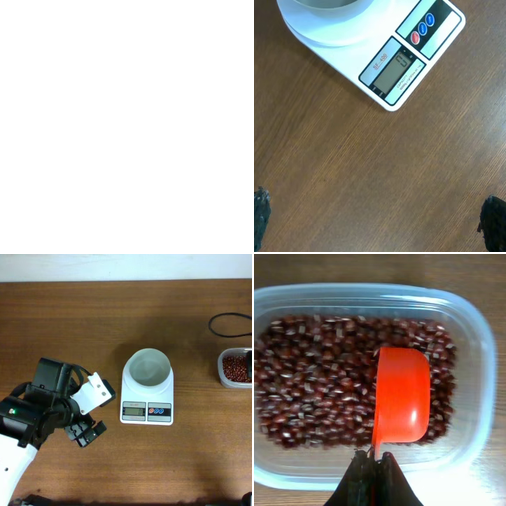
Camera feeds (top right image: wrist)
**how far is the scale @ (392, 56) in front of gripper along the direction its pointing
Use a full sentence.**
Along where the gripper points, the separation between its tips and the scale @ (392, 56) is 21.7 centimeters.

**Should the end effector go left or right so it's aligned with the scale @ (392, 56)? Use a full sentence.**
In this image, the scale @ (392, 56) sits on the gripper's right.

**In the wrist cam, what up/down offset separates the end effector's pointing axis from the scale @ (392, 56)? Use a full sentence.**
In the end effector's frame, the scale @ (392, 56)'s up/down displacement from the approach line is 2.7 centimeters up.

